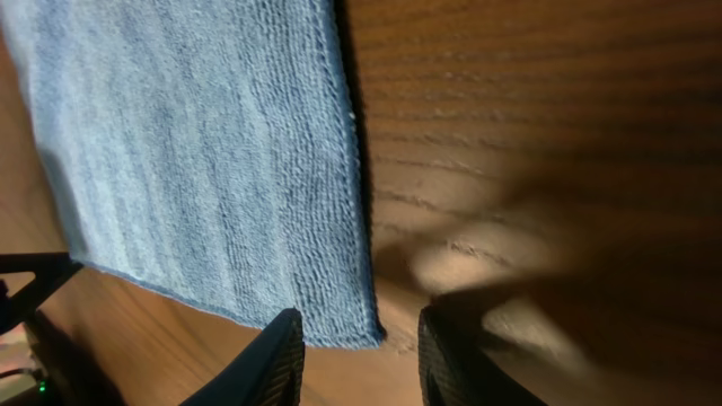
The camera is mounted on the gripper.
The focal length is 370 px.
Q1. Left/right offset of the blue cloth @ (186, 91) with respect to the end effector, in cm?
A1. left 6.5

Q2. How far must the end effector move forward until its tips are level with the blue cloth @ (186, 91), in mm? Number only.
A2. 70

